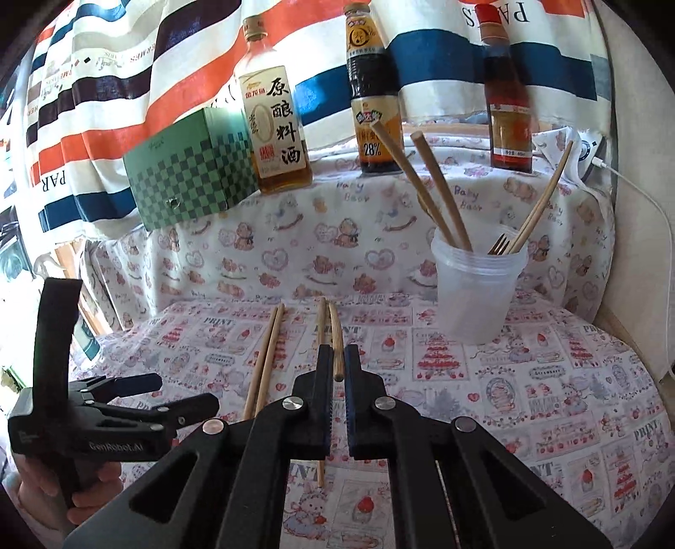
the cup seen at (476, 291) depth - 7.9 inches
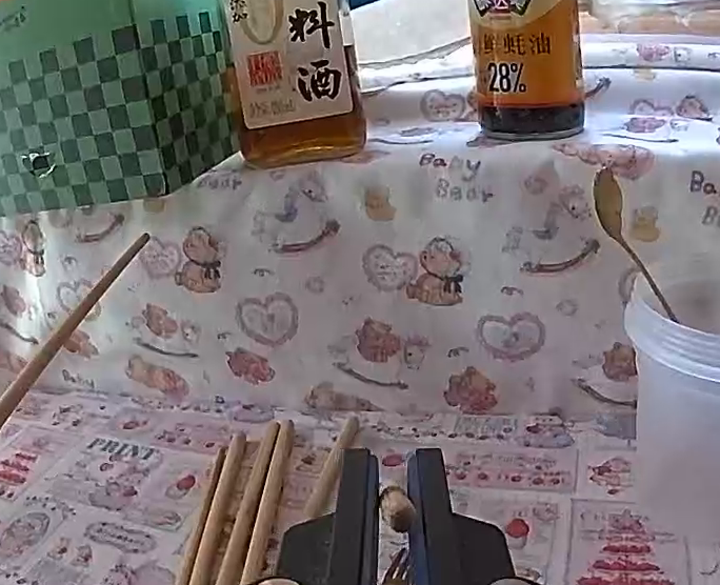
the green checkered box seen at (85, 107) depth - 12.6 inches
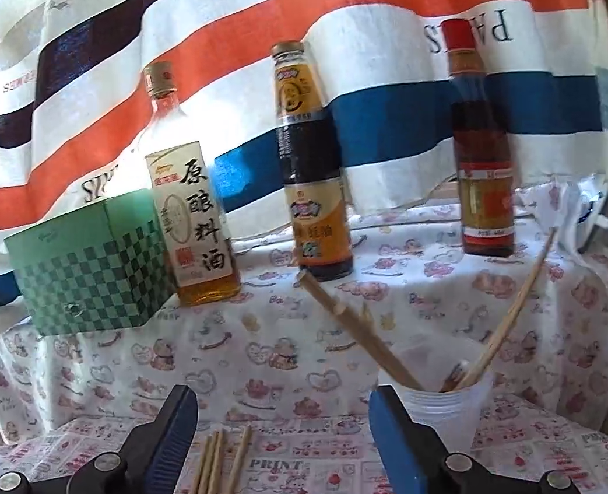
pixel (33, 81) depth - 15.3 inches
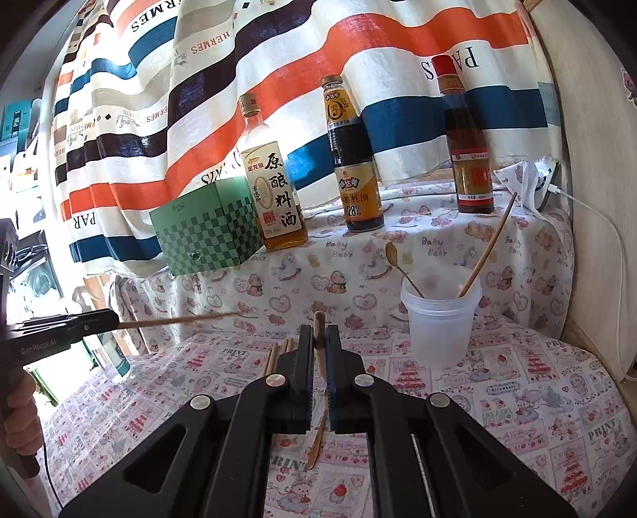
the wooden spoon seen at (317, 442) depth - 8.1 inches
